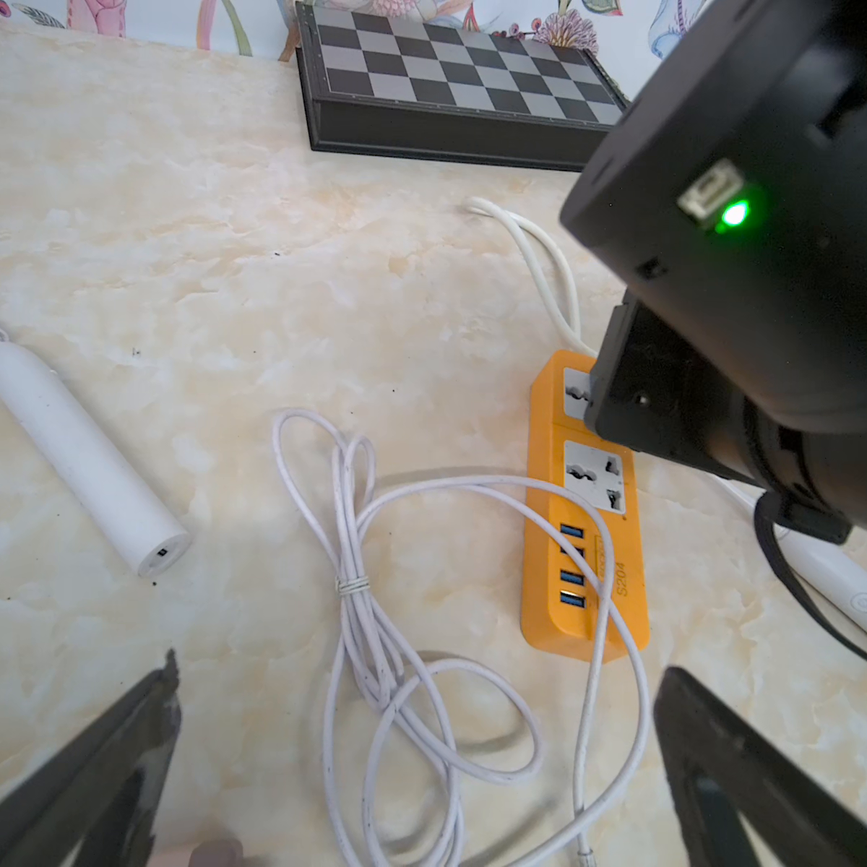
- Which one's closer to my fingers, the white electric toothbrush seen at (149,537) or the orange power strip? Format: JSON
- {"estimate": "white electric toothbrush"}
